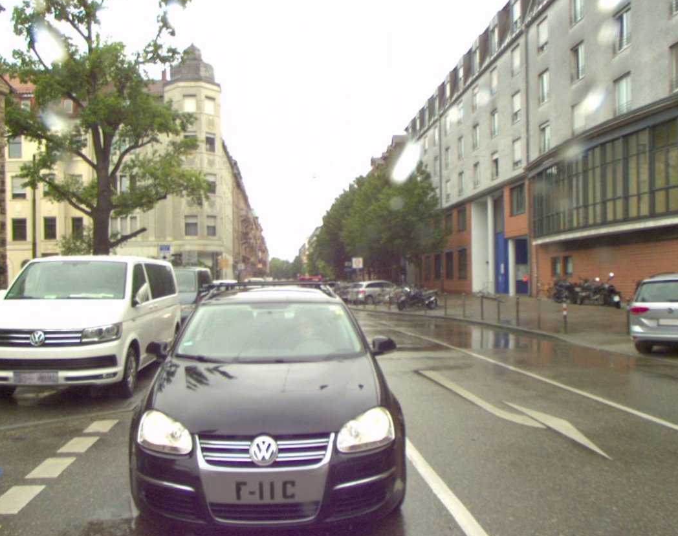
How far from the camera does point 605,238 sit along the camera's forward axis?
2730 cm

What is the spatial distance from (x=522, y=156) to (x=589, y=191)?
27.0ft

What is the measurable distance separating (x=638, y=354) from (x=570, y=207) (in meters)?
16.8

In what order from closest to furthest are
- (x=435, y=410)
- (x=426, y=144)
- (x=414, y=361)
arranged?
(x=435, y=410) < (x=414, y=361) < (x=426, y=144)

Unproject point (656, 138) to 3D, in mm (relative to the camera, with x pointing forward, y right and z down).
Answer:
(22866, 11319, -4620)

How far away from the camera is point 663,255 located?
23.2m

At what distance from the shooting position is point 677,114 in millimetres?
21551

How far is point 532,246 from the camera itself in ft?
113

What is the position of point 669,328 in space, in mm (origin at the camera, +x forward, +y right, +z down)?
(11971, 6238, 1185)

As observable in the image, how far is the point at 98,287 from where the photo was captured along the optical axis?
11.2 meters

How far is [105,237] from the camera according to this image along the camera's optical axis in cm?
3367

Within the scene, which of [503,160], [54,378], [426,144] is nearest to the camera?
[54,378]

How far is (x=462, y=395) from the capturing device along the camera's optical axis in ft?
28.4

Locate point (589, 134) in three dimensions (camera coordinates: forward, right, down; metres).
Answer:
(25.64, 10.07, -5.43)

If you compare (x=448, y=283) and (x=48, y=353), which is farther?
(x=448, y=283)

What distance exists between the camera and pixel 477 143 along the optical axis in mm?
44370

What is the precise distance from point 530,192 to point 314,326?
3196 centimetres

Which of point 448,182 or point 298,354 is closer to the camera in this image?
point 298,354

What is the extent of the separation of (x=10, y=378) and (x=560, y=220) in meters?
27.1

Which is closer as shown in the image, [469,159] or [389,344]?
[389,344]

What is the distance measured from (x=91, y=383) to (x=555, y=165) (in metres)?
27.1

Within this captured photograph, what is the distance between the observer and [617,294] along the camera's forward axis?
24615mm

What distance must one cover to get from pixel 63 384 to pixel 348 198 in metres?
64.9
